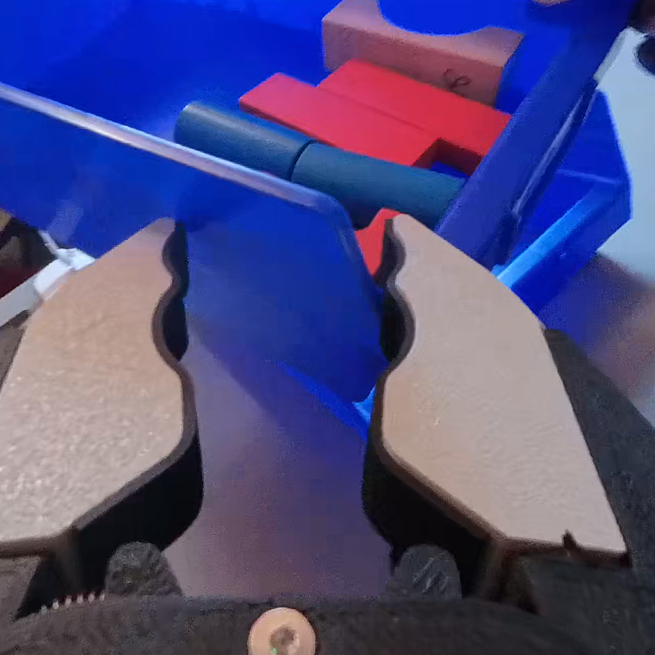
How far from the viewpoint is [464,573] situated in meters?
0.072

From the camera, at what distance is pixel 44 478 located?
0.224ft

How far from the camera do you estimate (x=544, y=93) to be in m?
0.188

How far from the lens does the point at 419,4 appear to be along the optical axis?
256 mm

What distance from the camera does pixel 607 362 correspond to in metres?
0.306

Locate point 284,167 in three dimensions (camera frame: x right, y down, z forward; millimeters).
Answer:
(-17, -61, 205)

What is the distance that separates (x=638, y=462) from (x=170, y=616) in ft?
0.193

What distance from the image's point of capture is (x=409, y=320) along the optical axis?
0.318 feet

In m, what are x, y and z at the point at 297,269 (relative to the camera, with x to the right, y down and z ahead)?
(-0.007, -0.014, 0.124)

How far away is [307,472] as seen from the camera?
0.323 m

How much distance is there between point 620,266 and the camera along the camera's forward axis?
345mm

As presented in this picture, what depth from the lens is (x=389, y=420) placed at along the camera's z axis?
0.079 metres

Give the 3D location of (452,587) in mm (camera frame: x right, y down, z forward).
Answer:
(12, 26, 62)
